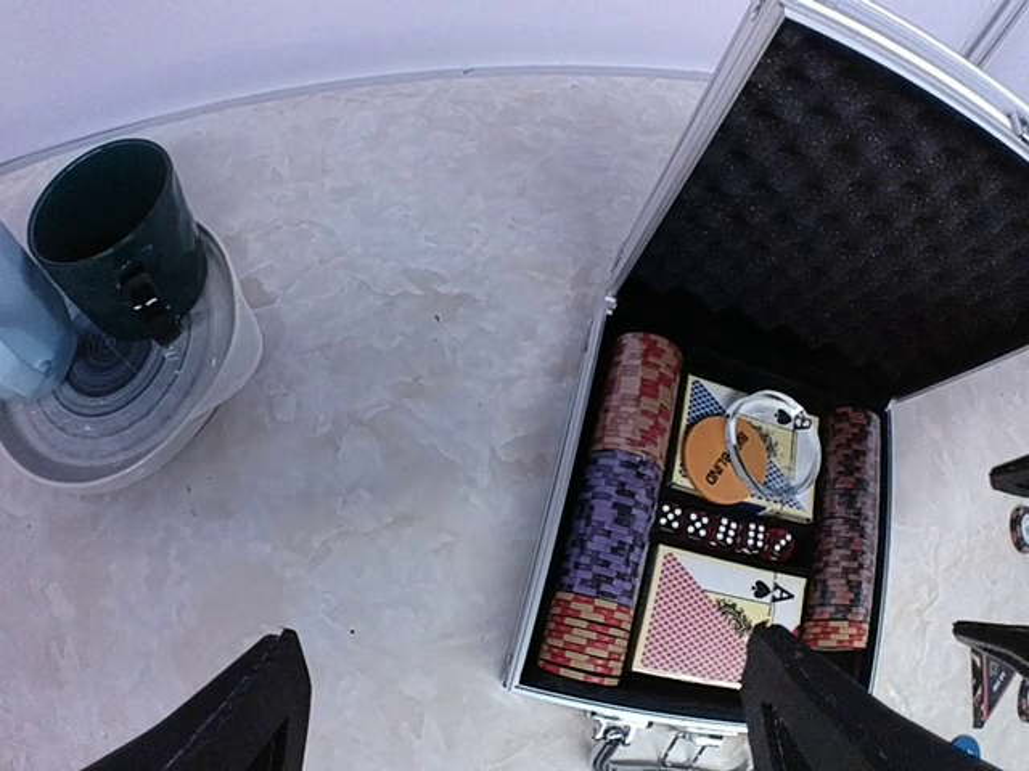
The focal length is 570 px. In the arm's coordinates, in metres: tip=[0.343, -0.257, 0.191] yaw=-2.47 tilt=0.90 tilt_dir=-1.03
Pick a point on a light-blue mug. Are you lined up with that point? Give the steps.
Light-blue mug: pixel (37, 333)
Going straight down, the gripper lands at: (461, 646)
Error right in the picture ≈ -0.231 m
Error up in the picture ≈ 0.129 m
Picture right, in the arm's axes = (cos(yaw), sin(yaw)) = (cos(-2.47), sin(-2.47)) = (-0.783, -0.622)
Picture up, in the arm's axes = (-sin(yaw), cos(yaw)) = (0.622, -0.783)
Move = error right * picture right + error up * picture up = -0.231 * (-0.783, -0.622) + 0.129 * (0.622, -0.783) = (0.261, 0.043) m
Target = tip + move = (0.343, -0.257) + (0.261, 0.043) = (0.604, -0.214) m
Length of the move = sqrt(0.261^2 + 0.043^2) = 0.265 m
Lined up (within 0.02 m)? 0.265 >= 0.02, so no
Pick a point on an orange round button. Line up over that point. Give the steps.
Orange round button: pixel (713, 474)
Going straight down, the gripper lands at: (461, 646)
Error right in the picture ≈ 0.127 m
Error up in the picture ≈ 0.081 m
Picture right, in the arm's axes = (cos(yaw), sin(yaw)) = (cos(-2.47), sin(-2.47)) = (-0.783, -0.622)
Picture up, in the arm's axes = (-sin(yaw), cos(yaw)) = (0.622, -0.783)
Move = error right * picture right + error up * picture up = 0.127 * (-0.783, -0.622) + 0.081 * (0.622, -0.783) = (-0.049, -0.142) m
Target = tip + move = (0.343, -0.257) + (-0.049, -0.142) = (0.294, -0.399) m
Length of the move = sqrt((-0.049)^2 + (-0.142)^2) = 0.150 m
Lined up already (within 0.02 m)? 0.150 >= 0.02, so no
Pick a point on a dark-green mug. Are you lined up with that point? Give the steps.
Dark-green mug: pixel (113, 225)
Going straight down, the gripper lands at: (461, 646)
Error right in the picture ≈ -0.222 m
Error up in the picture ≈ 0.213 m
Picture right, in the arm's axes = (cos(yaw), sin(yaw)) = (cos(-2.47), sin(-2.47)) = (-0.783, -0.622)
Picture up, in the arm's axes = (-sin(yaw), cos(yaw)) = (0.622, -0.783)
Move = error right * picture right + error up * picture up = -0.222 * (-0.783, -0.622) + 0.213 * (0.622, -0.783) = (0.306, -0.029) m
Target = tip + move = (0.343, -0.257) + (0.306, -0.029) = (0.649, -0.286) m
Length of the move = sqrt(0.306^2 + (-0.029)^2) = 0.307 m
Lined up (within 0.02 m)? 0.307 >= 0.02, so no
